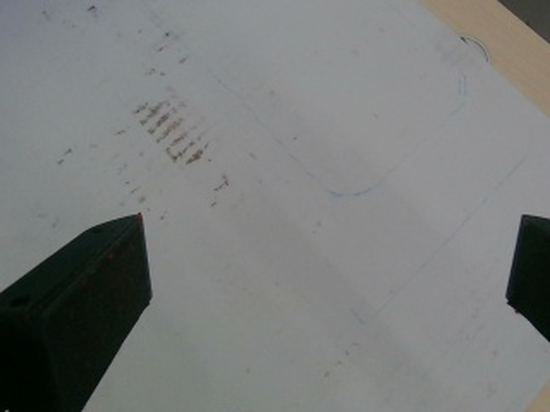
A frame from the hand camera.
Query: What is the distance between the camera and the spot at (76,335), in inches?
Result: 2.6 inches
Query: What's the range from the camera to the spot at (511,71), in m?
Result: 0.342 meters
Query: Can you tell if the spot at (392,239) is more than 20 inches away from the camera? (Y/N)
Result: N
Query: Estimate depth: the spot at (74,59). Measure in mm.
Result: 338 millimeters
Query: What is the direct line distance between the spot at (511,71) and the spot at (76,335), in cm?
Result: 40.7 centimeters
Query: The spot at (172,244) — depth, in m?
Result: 0.295 meters
